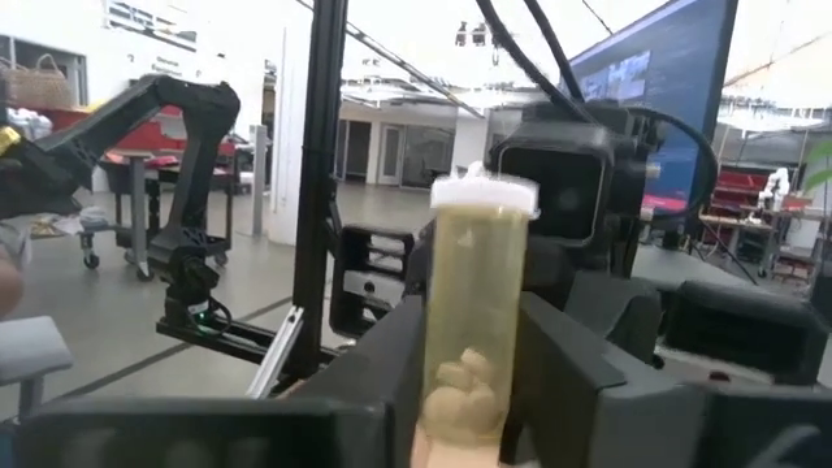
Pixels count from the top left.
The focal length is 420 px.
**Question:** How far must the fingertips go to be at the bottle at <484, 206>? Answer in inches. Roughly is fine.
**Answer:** It measures 1 inch.

